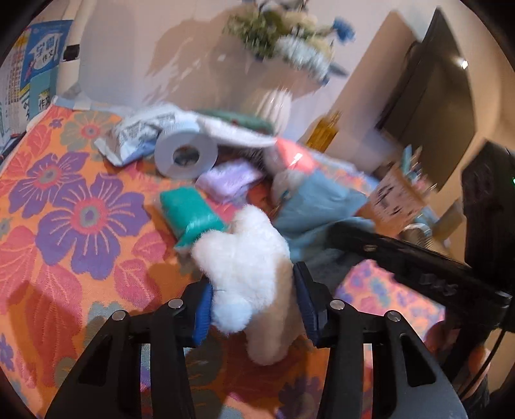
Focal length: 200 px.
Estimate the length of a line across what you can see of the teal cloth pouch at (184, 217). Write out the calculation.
Real size ~ 3.7 cm
Edge pixels: (167, 223), (211, 209)
Size in the image = sqrt((211 - 167)**2 + (223 - 209)**2) = 46 px
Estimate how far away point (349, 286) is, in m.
0.201
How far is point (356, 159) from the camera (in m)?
0.620
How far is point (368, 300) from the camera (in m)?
0.196
